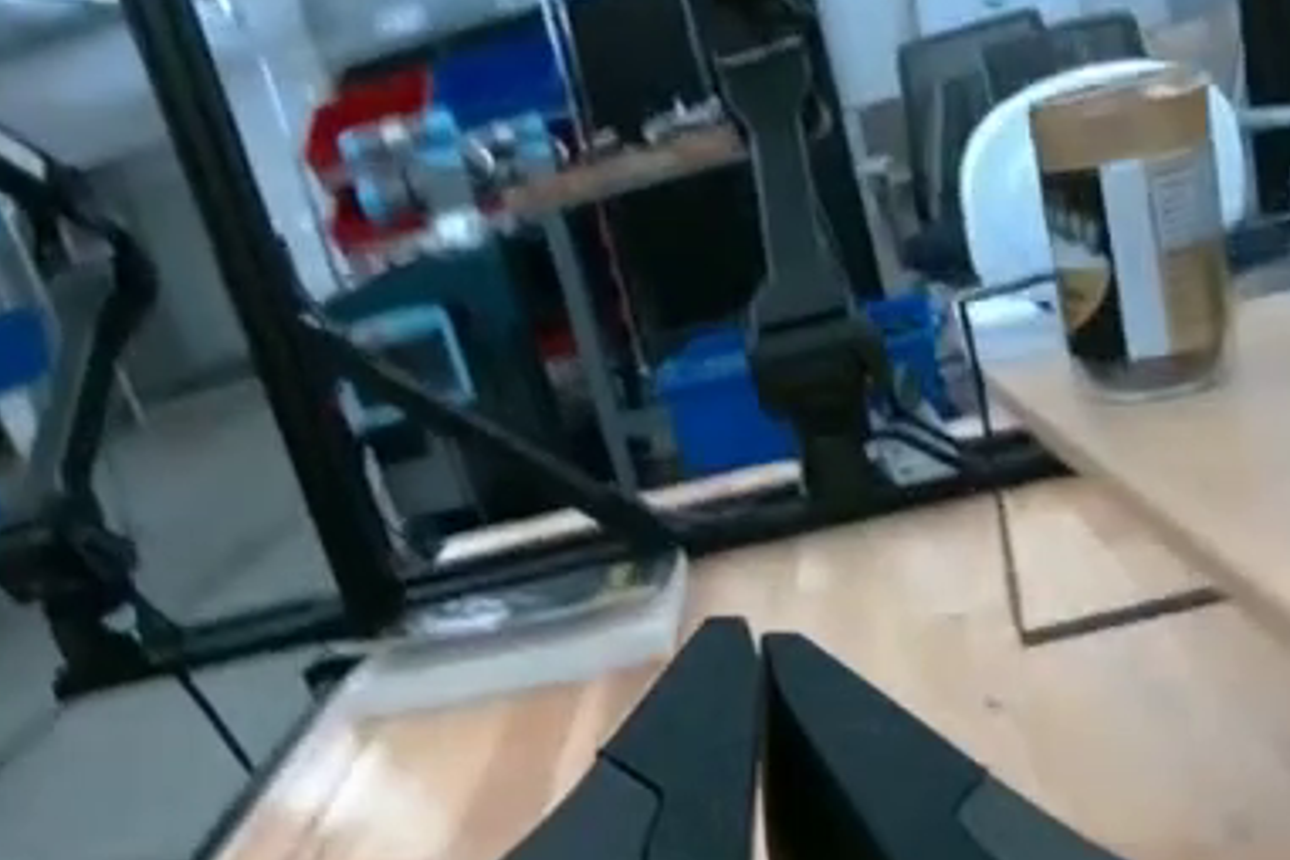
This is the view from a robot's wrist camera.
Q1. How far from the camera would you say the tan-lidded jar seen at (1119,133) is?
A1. approx. 37.0cm

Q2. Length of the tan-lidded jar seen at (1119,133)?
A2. approx. 10.9cm

